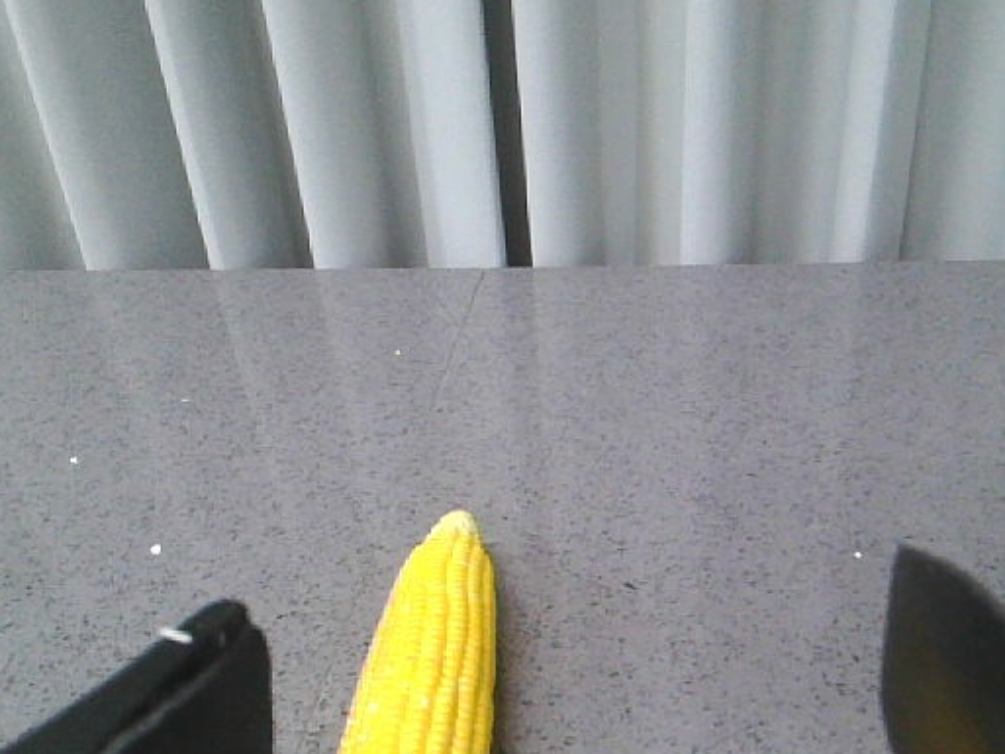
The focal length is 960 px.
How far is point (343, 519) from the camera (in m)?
0.488
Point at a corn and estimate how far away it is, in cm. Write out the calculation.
Position in the image: (418, 711)
Edges: (356, 696), (494, 712)
Size in the image = √((494 − 356)² + (712 − 696)²) = 139 px
Physical size ≈ 4.8 cm
Distance from the camera = focal length × physical size ÷ size in the image = 960 × 4.8 ÷ 139 = 33.2 cm
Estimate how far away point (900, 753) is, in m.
0.115
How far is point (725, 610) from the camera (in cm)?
42.2
